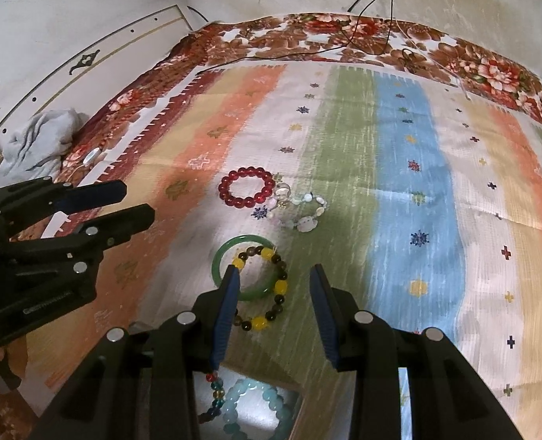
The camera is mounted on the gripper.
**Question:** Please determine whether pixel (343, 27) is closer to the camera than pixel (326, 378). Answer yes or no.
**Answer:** no

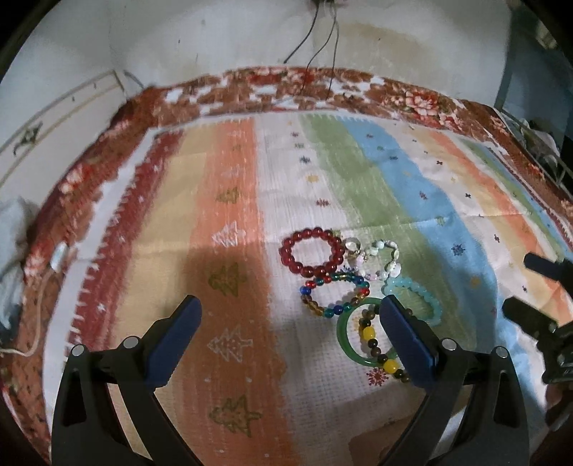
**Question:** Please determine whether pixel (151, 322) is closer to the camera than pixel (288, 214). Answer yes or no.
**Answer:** yes

